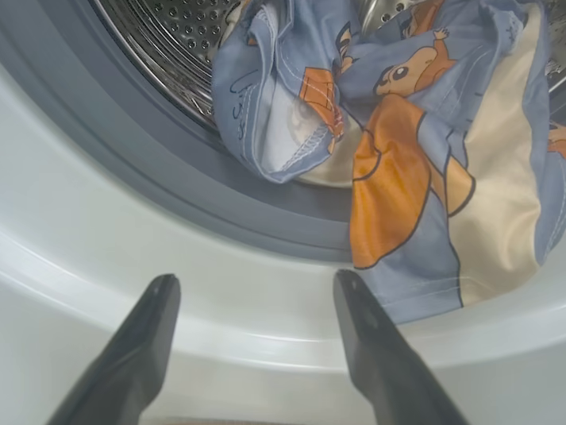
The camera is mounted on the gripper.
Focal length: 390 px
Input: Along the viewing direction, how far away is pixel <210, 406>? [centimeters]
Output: 27.7
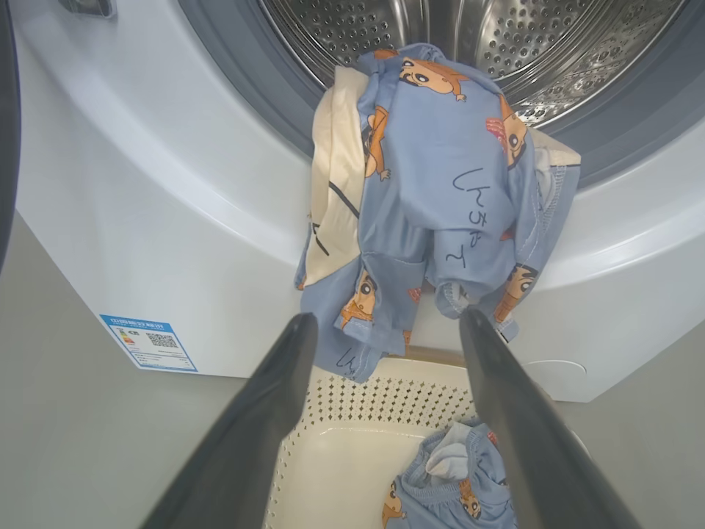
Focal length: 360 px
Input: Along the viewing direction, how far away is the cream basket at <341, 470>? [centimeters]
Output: 40.4
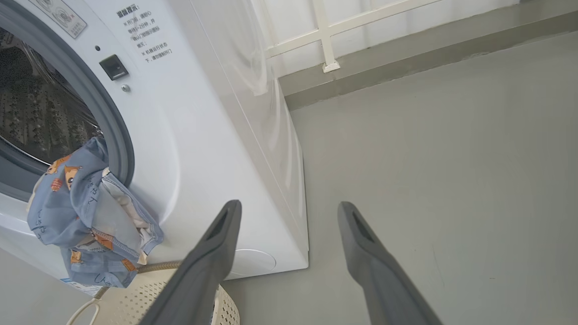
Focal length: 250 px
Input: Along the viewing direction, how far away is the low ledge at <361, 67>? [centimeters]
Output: 93.2
